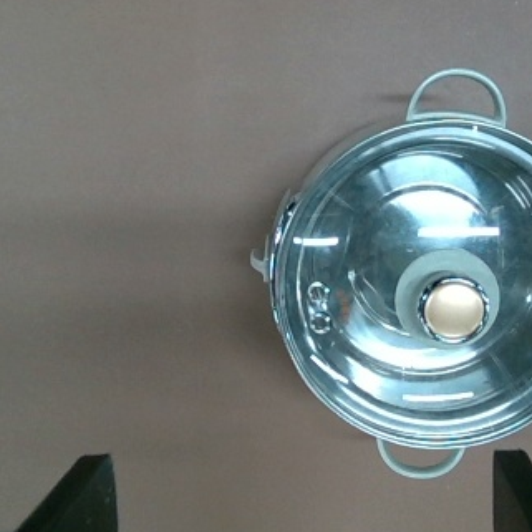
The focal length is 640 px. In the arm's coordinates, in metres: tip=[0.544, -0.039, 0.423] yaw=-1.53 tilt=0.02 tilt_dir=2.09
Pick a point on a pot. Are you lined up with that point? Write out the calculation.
Pot: at (436, 267)
Where the gripper would land: (337, 248)
Error right in the picture ≈ 0.066 m
Error up in the picture ≈ 0.002 m
Picture right, in the arm's axes = (cos(yaw), sin(yaw)) = (cos(-1.53), sin(-1.53)) = (0.041, -0.999)
Picture up, in the arm's axes = (-sin(yaw), cos(yaw)) = (0.999, 0.041)
Move = error right × picture right + error up × picture up = 0.066 × (0.041, -0.999) + 0.002 × (0.999, 0.041) = (0.005, -0.066) m
Target = tip + move = (0.544, -0.039) + (0.005, -0.066) = (0.549, -0.105) m
Distance to move = √(0.005² + (-0.066)²) = 0.066 m
Lined up (within 0.02 m)? 0.066 ≥ 0.02, so no
